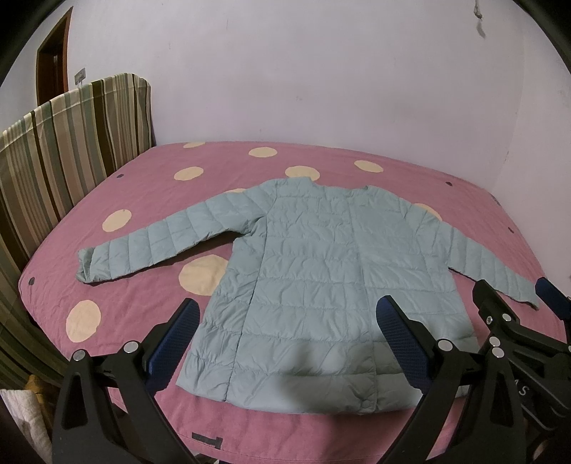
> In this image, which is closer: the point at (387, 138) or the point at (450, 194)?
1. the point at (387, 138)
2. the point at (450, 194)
2.
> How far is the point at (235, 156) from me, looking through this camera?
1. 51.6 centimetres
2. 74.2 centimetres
2.
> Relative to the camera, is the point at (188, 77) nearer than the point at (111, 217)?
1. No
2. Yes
1.
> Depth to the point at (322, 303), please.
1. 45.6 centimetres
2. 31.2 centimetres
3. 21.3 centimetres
2.
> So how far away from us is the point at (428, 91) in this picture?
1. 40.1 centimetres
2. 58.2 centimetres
2.
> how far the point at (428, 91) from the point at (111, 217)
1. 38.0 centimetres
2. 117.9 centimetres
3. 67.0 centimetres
2.
